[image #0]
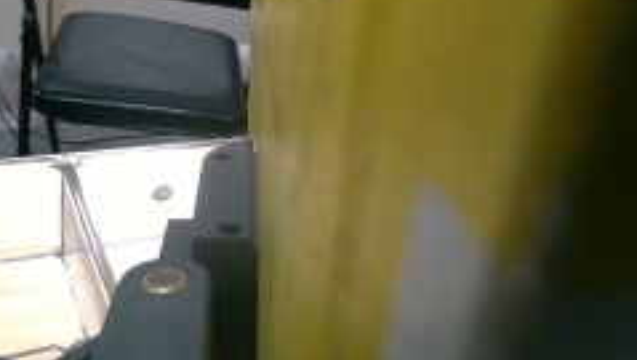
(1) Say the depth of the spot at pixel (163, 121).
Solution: The z-distance from the camera to the spot at pixel (163, 121) is 0.994 m.
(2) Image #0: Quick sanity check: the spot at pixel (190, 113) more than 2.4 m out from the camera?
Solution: no
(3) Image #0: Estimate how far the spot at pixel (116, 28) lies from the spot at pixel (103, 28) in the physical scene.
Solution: The segment joining the spot at pixel (103, 28) and the spot at pixel (116, 28) has a length of 0.029 m.
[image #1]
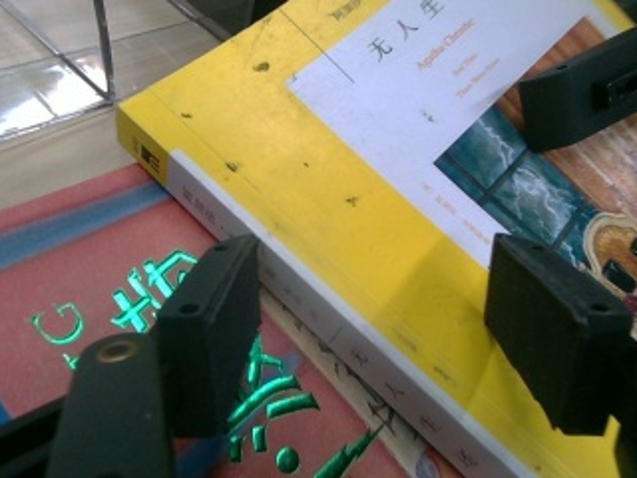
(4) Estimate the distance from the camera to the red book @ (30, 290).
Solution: The distance between the camera and the red book @ (30, 290) comes out to 0.096 m.
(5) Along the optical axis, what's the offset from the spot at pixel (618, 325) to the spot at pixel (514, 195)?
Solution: The range offset of the spot at pixel (514, 195) beyond the spot at pixel (618, 325) is 0.070 m.
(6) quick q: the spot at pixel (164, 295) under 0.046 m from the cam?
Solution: no
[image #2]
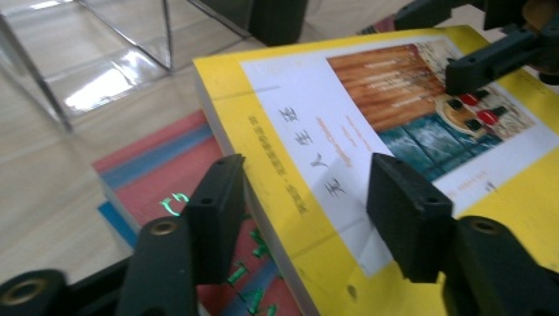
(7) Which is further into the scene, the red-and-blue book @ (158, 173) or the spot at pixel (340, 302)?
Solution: Seen from the camera, of the red-and-blue book @ (158, 173) and the spot at pixel (340, 302) the further one is the red-and-blue book @ (158, 173).
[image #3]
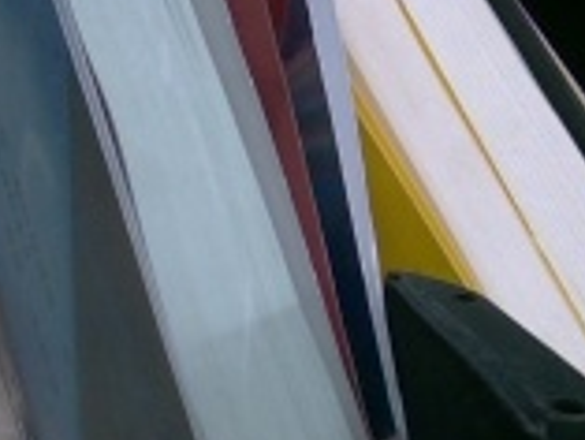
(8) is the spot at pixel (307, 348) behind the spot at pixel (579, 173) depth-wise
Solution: no
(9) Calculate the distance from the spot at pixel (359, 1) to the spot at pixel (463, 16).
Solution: Between the spot at pixel (359, 1) and the spot at pixel (463, 16), the distance is 0.027 m.
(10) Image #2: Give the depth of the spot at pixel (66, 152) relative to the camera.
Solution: The estimated depth of the spot at pixel (66, 152) from the camera is 0.164 m.
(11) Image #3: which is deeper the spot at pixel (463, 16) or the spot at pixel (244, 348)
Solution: Between the spot at pixel (463, 16) and the spot at pixel (244, 348), the greater distance from the camera belongs to the spot at pixel (463, 16).
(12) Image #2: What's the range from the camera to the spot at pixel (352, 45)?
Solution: In camera coordinates, the spot at pixel (352, 45) has a depth of 0.163 m.
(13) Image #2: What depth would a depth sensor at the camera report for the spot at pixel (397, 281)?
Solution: The spot at pixel (397, 281) sits 0.085 m from the camera.
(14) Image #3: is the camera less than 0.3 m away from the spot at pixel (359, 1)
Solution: yes
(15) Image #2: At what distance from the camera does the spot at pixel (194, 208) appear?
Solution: The distance between the lens and the spot at pixel (194, 208) is 0.067 m.
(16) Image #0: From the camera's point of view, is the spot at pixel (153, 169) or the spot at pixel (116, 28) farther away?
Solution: Seen from the camera, of the spot at pixel (116, 28) and the spot at pixel (153, 169) the further one is the spot at pixel (116, 28).
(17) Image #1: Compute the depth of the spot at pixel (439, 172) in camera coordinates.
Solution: In camera coordinates, the spot at pixel (439, 172) has a depth of 0.126 m.
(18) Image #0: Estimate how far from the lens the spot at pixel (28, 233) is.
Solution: The spot at pixel (28, 233) is at a depth of 0.208 m.
